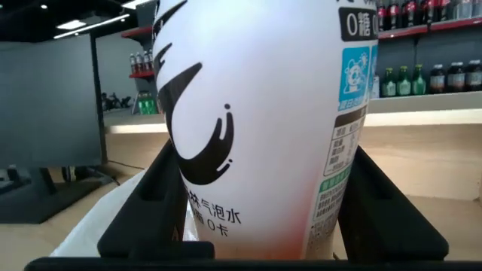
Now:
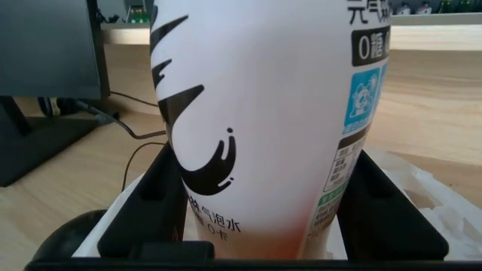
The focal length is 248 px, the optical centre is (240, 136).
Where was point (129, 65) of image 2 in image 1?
[122, 144]
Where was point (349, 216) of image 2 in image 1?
on the gripper
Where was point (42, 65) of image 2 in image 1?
[70, 148]
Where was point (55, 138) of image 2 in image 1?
[72, 193]
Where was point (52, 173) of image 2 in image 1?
[68, 214]
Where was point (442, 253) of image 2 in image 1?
on the gripper
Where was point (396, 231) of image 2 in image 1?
on the gripper
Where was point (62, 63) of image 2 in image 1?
[80, 146]
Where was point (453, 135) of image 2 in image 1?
hidden
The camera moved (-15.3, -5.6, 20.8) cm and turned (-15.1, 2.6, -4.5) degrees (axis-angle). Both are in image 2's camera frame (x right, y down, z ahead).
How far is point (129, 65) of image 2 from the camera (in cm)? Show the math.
Same point in image 1: (122, 144)
Lens distortion: small
With the camera's turn undone = (122, 144) rotated by (15.1, -2.6, 4.5) degrees = (106, 67)
Parallax in x = 106 − 129 = -23 px
Pixels from centre = 106 − 240 = -134 px
Depth = (focal length × move right − pixels from centre × move ahead) / parallax = (248 × (-15.3) − (-134) × 20.8) / (-23) = (-3794.4 − (-2787.2)) / (-23) = -1007.2 / (-23) = 43.8 cm
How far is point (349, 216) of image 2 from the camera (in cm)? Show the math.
Same point in image 1: it moves with the camera, so can't triangulate
Estimated depth ≈ 9.0 cm
